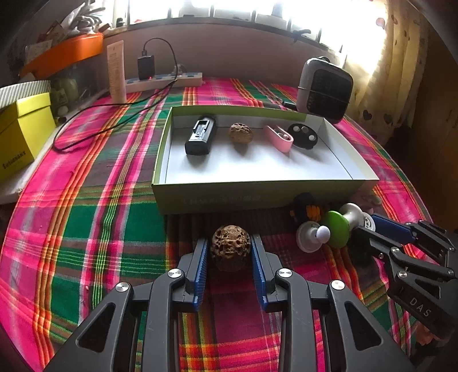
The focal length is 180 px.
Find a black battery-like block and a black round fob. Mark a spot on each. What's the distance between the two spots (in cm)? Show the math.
Black battery-like block: pixel (200, 137), depth ~ 18.3 cm
Black round fob: pixel (302, 136), depth ~ 22.0 cm
Gap in the image plane ~ 13.4 cm
Depth gap = 22.0 - 18.3 = 3.7 cm
Total distance = sqrt(gap in the image plane**2 + depth gap**2) = sqrt(13.4**2 + 3.7**2) = 13.9 cm
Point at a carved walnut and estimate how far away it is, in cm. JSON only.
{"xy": [230, 246], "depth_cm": 10.3}
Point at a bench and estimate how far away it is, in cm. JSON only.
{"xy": [86, 217], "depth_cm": 12.7}
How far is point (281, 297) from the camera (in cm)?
6.6
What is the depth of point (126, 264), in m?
0.110
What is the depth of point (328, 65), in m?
0.231
